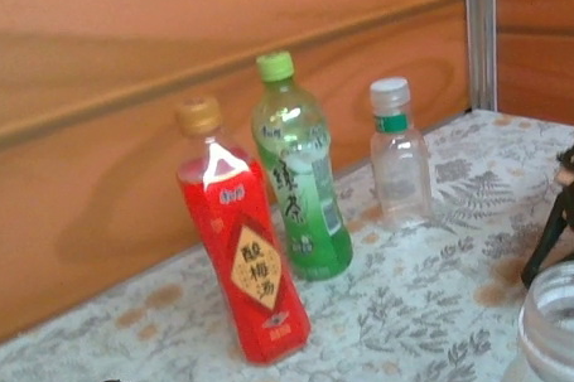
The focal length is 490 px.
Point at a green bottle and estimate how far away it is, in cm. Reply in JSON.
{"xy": [290, 130], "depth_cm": 42.4}
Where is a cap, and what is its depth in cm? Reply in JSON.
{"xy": [276, 66], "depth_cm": 40.8}
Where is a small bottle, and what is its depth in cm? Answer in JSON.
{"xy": [400, 155], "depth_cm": 51.8}
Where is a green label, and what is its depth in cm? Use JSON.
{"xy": [394, 122], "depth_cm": 50.3}
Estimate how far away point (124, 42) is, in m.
0.528
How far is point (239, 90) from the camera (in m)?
0.630
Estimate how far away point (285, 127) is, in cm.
42.2
